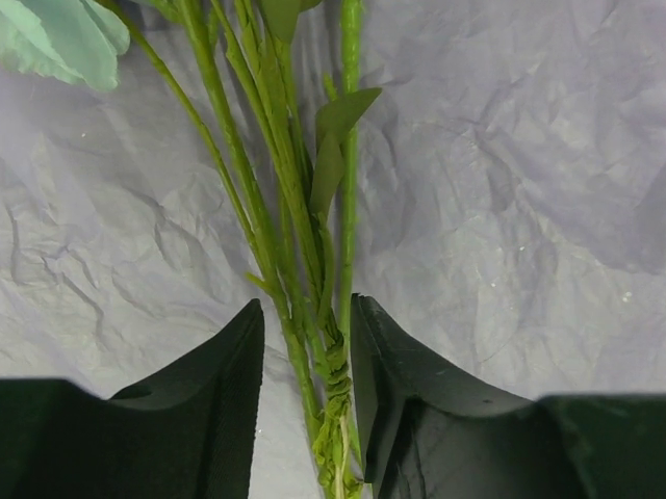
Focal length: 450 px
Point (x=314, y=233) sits 0.15 metres from the camera.
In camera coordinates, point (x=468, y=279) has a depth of 0.16 metres.
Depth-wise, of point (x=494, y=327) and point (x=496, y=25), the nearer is point (x=496, y=25).
